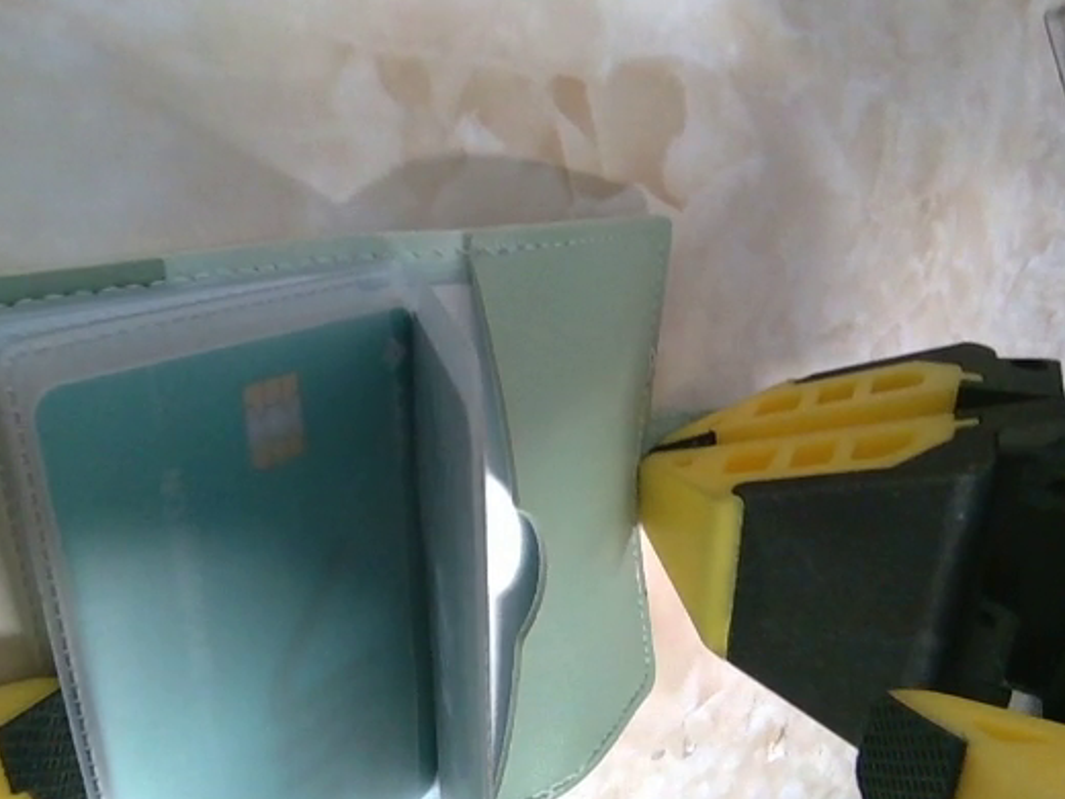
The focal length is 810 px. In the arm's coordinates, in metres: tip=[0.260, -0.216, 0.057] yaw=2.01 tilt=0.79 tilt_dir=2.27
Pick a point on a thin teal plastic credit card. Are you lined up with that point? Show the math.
Thin teal plastic credit card: at (232, 611)
Spot straight below the gripper: (325, 625)
Error right in the image ≈ -0.013 m
Error up in the image ≈ 0.007 m
Image right, in the arm's axes = (cos(yaw), sin(yaw)) = (cos(2.01), sin(2.01)) = (-0.425, 0.905)
Image up, in the arm's axes = (-sin(yaw), cos(yaw)) = (-0.905, -0.425)
Move = error right * image right + error up * image up = -0.013 * (-0.425, 0.905) + 0.007 * (-0.905, -0.425) = (-0.001, -0.015) m
Goal = tip + move = (0.260, -0.216) + (-0.001, -0.015) = (0.259, -0.231) m
Length of the move = sqrt((-0.001)^2 + (-0.015)^2) = 0.015 m
Lined up (within 0.02 m)? 0.015 < 0.02, so yes
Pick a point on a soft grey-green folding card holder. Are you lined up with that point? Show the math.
Soft grey-green folding card holder: at (580, 447)
Spot straight below the gripper: (325, 625)
Error right in the image ≈ 0.058 m
Error up in the image ≈ 0.015 m
Image right, in the arm's axes = (cos(yaw), sin(yaw)) = (cos(2.01), sin(2.01)) = (-0.425, 0.905)
Image up, in the arm's axes = (-sin(yaw), cos(yaw)) = (-0.905, -0.425)
Move = error right * image right + error up * image up = 0.058 * (-0.425, 0.905) + 0.015 * (-0.905, -0.425) = (-0.038, 0.046) m
Goal = tip + move = (0.260, -0.216) + (-0.038, 0.046) = (0.222, -0.170) m
Length of the move = sqrt((-0.038)^2 + 0.046^2) = 0.060 m
Lined up (within 0.02 m)? 0.060 >= 0.02, so no
